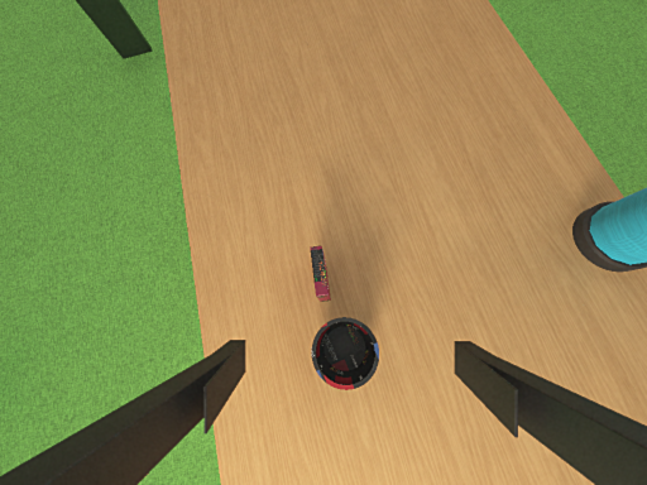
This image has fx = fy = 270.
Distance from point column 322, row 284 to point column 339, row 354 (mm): 99 mm
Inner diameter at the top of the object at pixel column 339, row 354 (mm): 60 mm
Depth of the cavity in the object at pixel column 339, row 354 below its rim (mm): 58 mm
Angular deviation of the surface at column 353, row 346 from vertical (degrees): 90 degrees
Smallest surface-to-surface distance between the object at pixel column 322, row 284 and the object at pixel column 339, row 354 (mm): 25 mm
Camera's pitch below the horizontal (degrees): 72 degrees
